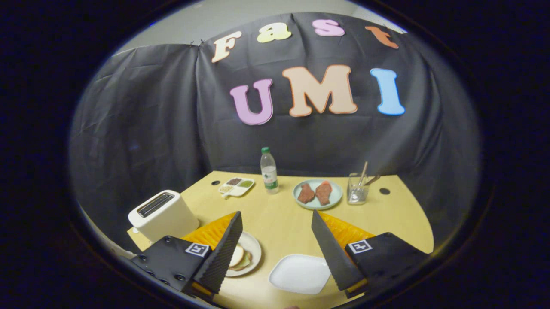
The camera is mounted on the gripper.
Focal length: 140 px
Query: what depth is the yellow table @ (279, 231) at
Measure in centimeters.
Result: Roughly 39.0 cm
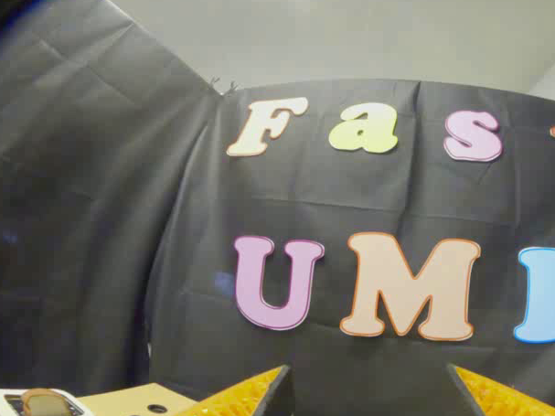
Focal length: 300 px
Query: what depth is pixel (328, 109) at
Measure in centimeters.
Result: Roughly 107.0 cm
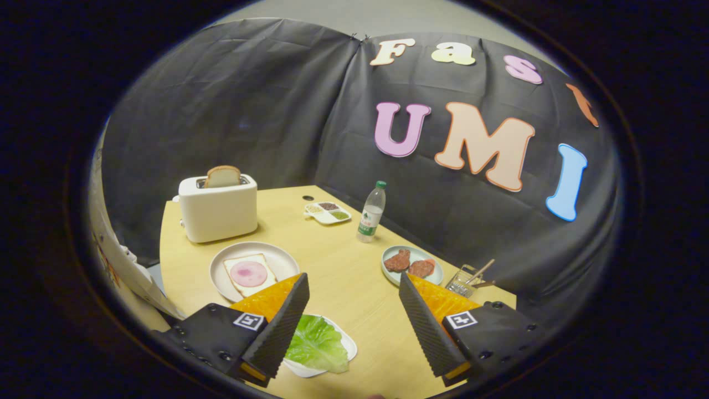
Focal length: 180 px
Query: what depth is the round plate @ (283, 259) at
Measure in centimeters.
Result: Roughly 40.1 cm
